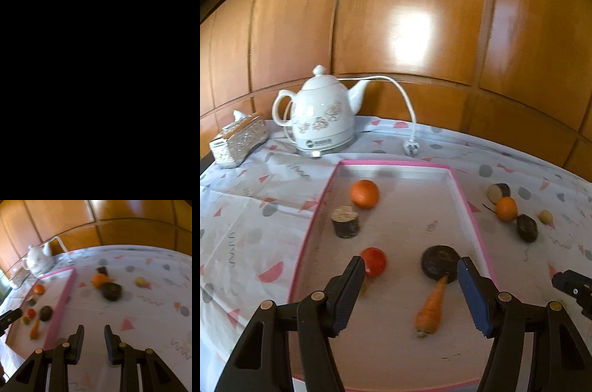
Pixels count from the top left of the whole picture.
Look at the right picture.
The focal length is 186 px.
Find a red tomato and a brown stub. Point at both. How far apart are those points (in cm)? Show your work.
Red tomato: pixel (375, 262), depth ≈ 16.9 cm
Brown stub: pixel (346, 222), depth ≈ 19.6 cm
Offset in the image plane ≈ 5.2 cm
Depth offset = 19.6 - 16.9 = 2.7 cm
Total distance = √(offset in the image plane² + depth offset²) = √(5.2² + 2.7²) = 5.9 cm
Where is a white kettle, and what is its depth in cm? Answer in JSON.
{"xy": [323, 118], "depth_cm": 30.2}
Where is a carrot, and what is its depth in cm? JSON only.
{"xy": [431, 307], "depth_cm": 14.2}
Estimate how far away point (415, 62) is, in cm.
34.9
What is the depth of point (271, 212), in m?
0.225
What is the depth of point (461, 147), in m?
0.431
